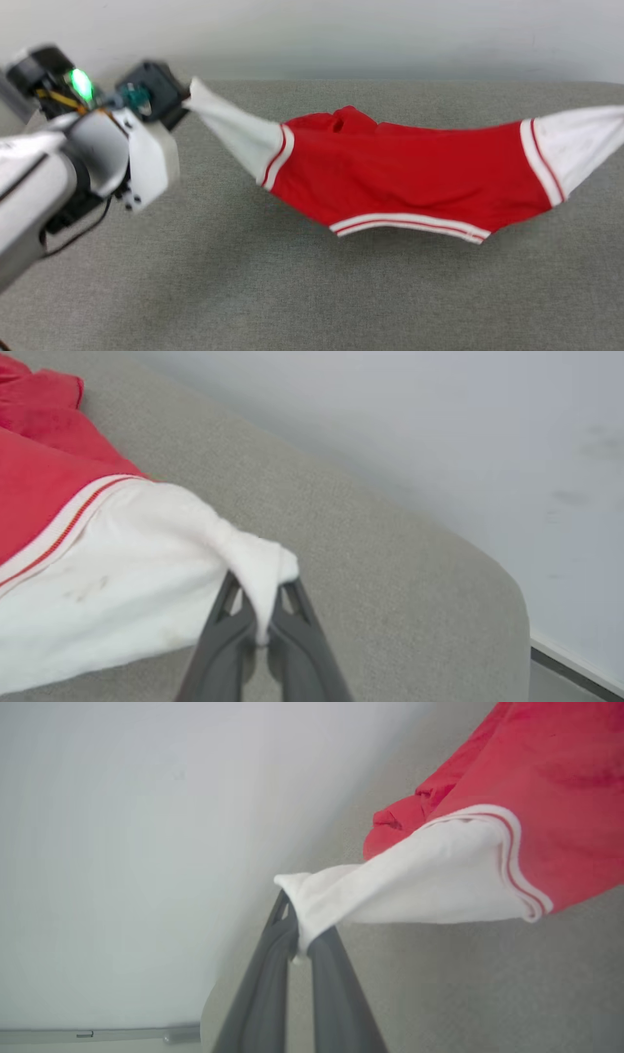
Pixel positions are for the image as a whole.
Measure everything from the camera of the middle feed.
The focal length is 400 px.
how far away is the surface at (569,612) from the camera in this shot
I'd say 73.1cm.
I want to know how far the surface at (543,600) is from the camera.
73.3cm, roughly.
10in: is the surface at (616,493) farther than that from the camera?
yep
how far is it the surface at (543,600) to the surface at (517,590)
approx 27.4cm
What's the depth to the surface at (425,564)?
The camera is 45.3cm from the surface at (425,564).
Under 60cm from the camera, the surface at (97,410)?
yep
